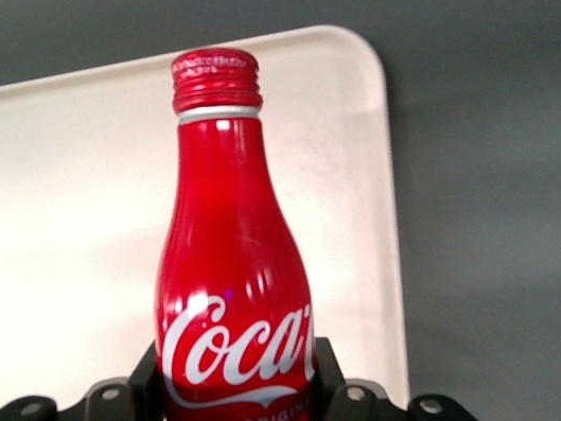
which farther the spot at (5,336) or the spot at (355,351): the spot at (5,336)
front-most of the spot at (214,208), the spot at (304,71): the spot at (214,208)
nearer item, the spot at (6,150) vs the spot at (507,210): the spot at (507,210)
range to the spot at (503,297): 9 in
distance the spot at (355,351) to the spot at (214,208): 7 in
